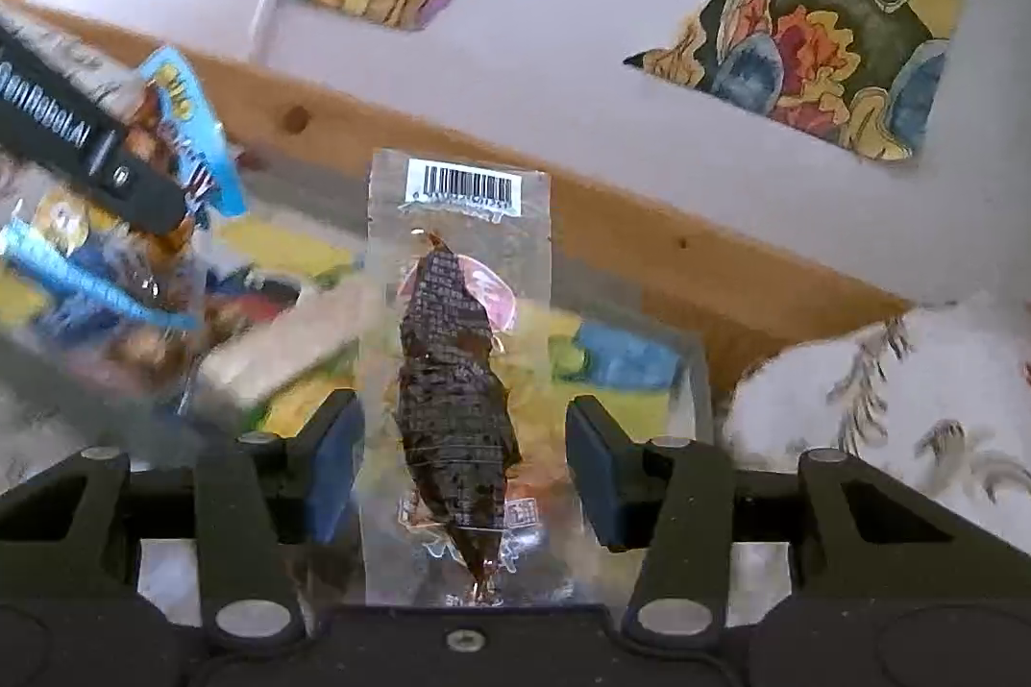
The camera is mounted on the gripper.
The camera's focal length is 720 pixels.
what is distance of the dark snack at column 454, row 424 to the camera Measured from the camera, the dark snack at column 454, row 424 is 14.0 centimeters away.
The dark snack at column 454, row 424: how wide? A grasp on the dark snack at column 454, row 424 requires a jaw opening of about 2.2 centimeters.
